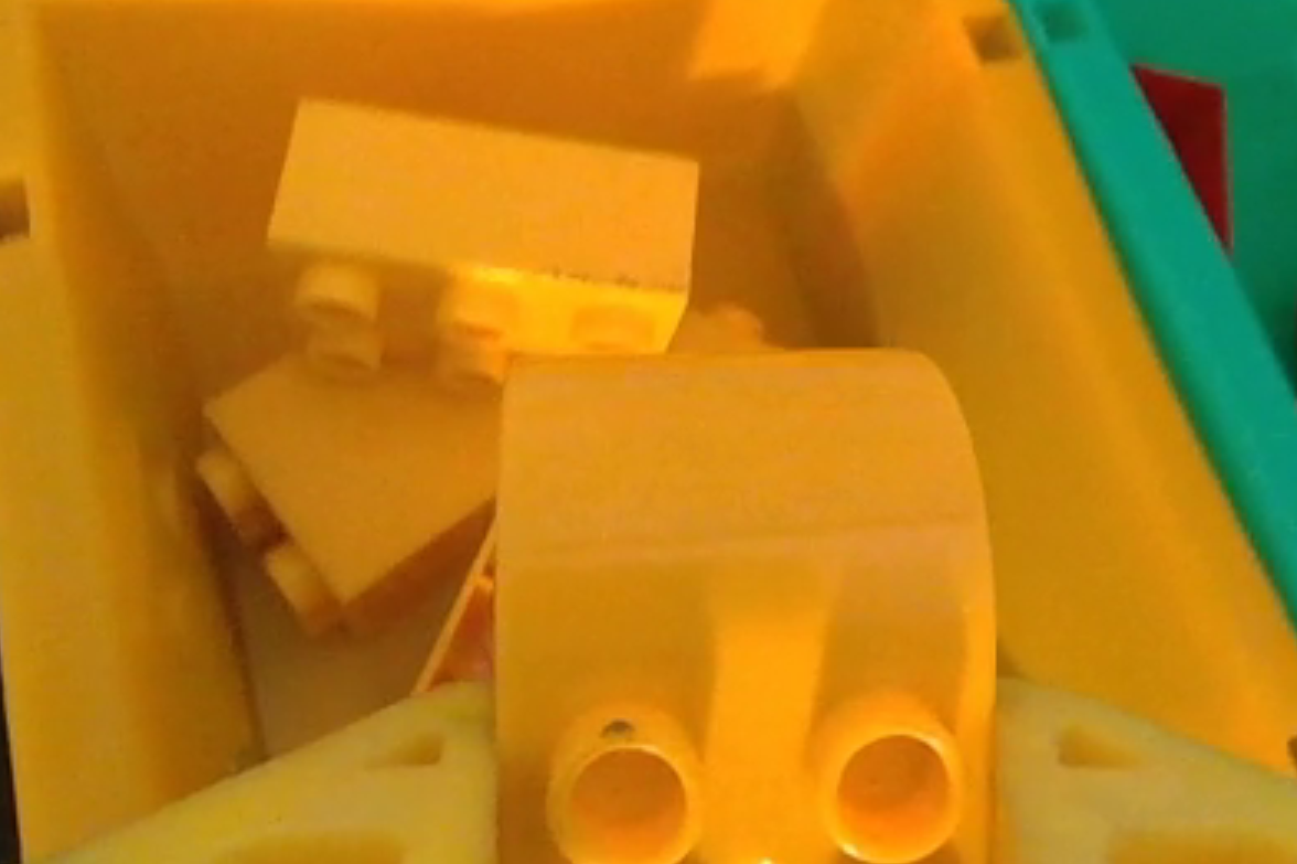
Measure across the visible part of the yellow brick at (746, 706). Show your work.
True size ≈ 3.1 cm
Endpoints: (494, 706), (990, 706)
Size in pixels = 990 - 494 = 496 px
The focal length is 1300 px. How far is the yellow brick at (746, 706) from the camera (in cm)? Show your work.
Distance from the camera = focal length · true size / size in pixels = 1300 · 3.1 / 496 = 8.1 cm
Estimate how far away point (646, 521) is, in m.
0.082
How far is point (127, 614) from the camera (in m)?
0.117
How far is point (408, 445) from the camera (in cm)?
16.9
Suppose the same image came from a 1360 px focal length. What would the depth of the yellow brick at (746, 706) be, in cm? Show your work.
Distance from the camera = focal length · true size / size in pixels = 1360 · 3.1 / 496 = 8.5 cm
